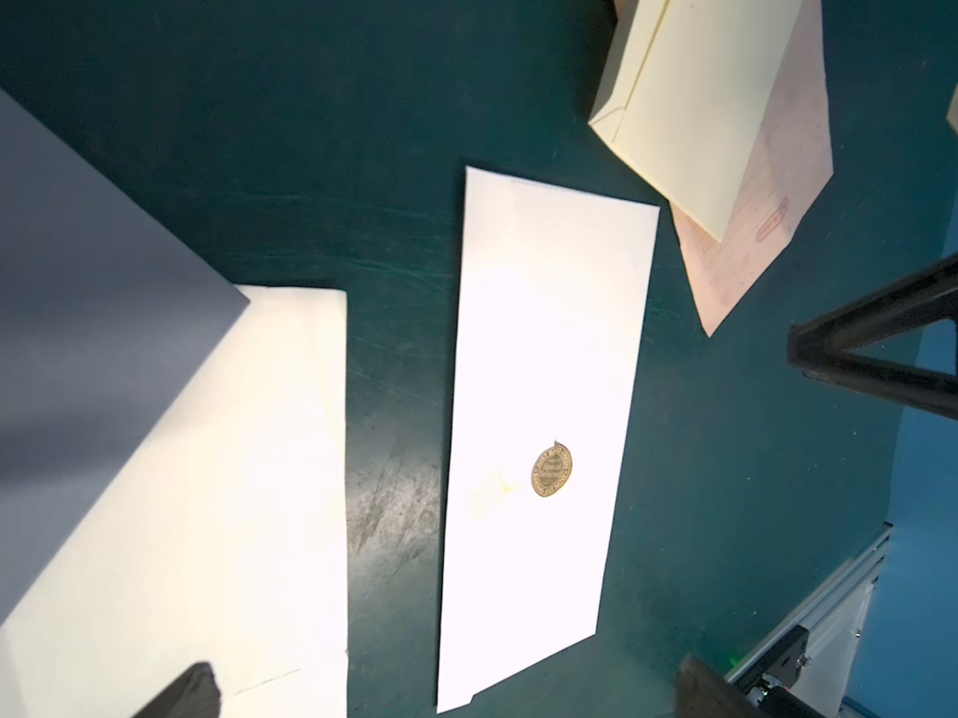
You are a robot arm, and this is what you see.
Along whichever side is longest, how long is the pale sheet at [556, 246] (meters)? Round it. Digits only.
0.22

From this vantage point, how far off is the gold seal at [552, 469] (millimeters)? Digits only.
215

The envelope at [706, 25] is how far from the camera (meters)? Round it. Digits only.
0.19

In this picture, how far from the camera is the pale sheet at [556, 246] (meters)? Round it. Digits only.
0.18

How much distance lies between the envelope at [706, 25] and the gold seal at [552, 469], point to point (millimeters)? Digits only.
192

